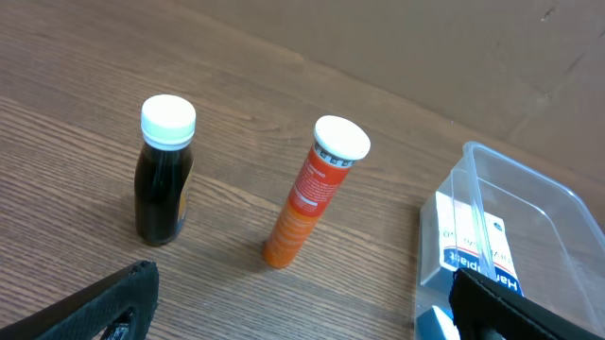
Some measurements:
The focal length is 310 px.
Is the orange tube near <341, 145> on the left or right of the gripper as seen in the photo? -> Right.
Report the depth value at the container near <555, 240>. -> 12.5 inches.
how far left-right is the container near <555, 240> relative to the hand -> 10.4 inches to the right.
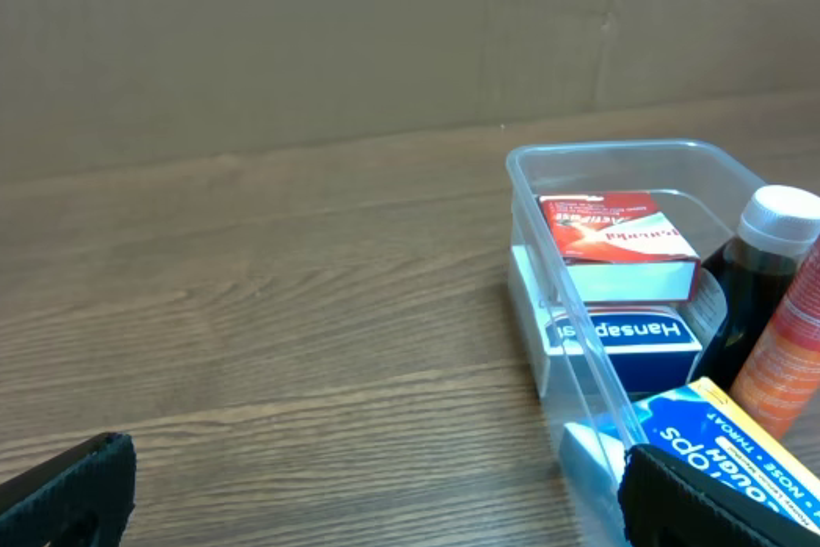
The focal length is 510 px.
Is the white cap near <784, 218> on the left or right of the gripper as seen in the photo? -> Right.
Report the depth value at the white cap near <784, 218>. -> 8.8 inches.
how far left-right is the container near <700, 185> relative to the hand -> 8.0 inches to the right.
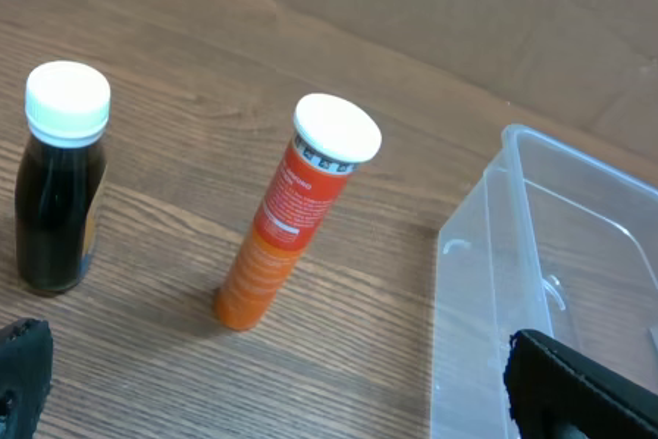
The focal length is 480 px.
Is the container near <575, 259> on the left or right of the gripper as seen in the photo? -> Right.
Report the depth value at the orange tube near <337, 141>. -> 6.4 inches.
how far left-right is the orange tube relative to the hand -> 0.8 inches to the right.
